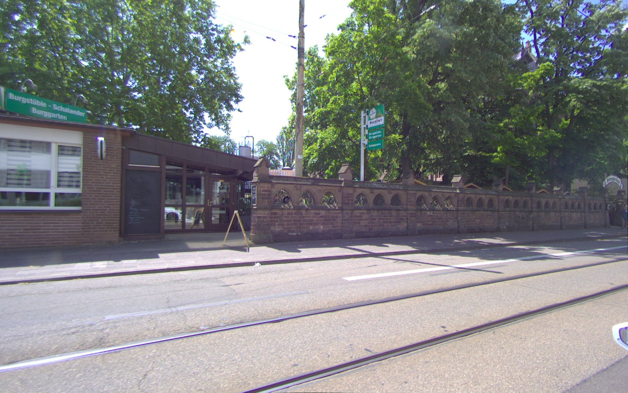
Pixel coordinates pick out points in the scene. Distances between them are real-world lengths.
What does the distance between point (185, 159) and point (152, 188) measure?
1.95m

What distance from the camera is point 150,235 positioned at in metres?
10.5

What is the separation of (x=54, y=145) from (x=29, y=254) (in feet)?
11.2

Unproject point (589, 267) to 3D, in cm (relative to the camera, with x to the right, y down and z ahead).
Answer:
(668, 161, 788)

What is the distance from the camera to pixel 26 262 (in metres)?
6.86

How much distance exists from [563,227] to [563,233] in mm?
5004

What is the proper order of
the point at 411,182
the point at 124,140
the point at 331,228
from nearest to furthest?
1. the point at 124,140
2. the point at 331,228
3. the point at 411,182

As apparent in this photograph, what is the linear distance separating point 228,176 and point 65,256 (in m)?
6.28

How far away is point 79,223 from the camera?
9353mm

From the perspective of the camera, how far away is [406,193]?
1442 centimetres

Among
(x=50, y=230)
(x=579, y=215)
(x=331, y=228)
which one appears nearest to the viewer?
(x=50, y=230)

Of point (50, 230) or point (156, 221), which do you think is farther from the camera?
point (156, 221)

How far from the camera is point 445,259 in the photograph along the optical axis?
8.85m

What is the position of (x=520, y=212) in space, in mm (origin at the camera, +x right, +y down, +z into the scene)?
(12318, 792, 19398)

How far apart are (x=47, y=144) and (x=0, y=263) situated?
3.96m

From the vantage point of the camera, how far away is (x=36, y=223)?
29.1ft

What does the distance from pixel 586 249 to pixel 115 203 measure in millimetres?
16047

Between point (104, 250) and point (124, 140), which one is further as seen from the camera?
point (124, 140)

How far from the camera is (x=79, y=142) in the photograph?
9.53 metres

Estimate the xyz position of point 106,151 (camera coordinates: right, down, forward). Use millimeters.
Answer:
(-6291, -1365, 9642)

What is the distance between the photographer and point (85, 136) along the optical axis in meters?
9.40

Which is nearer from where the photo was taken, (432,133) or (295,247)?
(295,247)

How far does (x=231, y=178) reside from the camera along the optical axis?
13092 mm
